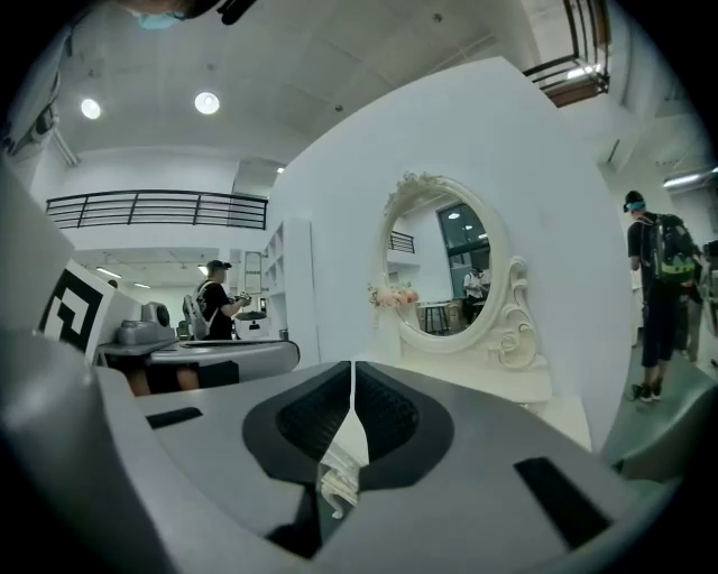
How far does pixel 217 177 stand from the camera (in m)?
3.145

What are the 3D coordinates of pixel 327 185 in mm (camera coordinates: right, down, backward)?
(-255, -789, -1268)

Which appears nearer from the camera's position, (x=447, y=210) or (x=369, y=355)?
(x=447, y=210)

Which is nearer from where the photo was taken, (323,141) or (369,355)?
(369,355)

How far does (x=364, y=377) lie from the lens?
3.59 inches

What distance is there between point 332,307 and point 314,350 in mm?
457

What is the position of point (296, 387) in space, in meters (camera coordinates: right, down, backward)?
(-0.030, 0.051, -0.071)

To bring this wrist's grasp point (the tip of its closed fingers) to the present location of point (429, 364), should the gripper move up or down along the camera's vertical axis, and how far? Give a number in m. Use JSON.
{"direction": "down", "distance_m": 0.256}

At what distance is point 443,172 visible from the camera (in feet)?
1.762

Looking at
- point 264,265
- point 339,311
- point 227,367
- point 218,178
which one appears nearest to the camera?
point 227,367

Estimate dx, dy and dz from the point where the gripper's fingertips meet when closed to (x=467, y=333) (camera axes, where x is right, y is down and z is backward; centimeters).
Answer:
(35.1, 11.1, -36.1)

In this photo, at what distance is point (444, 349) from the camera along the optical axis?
52.3 centimetres

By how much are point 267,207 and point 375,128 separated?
352.0 centimetres

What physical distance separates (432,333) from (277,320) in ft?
5.304

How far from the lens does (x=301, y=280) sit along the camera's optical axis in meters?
1.366

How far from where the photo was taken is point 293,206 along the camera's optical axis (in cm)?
187.3

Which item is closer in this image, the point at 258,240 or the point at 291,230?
the point at 291,230

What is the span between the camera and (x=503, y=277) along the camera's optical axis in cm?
38.7

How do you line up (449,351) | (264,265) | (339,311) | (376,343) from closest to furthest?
(449,351) < (376,343) < (339,311) < (264,265)

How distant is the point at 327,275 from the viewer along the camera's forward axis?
49.10 inches

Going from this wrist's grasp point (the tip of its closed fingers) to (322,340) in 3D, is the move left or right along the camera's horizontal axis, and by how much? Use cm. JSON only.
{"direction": "left", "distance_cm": 28.2}

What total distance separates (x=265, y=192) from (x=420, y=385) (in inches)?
215.74

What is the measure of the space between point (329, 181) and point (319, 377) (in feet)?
4.799

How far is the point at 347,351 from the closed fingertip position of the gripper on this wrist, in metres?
1.034

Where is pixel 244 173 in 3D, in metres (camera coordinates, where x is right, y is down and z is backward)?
(-3.216, -3.060, -3.750)

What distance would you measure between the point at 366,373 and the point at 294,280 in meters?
1.351

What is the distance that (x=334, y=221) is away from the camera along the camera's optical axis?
45.82 inches
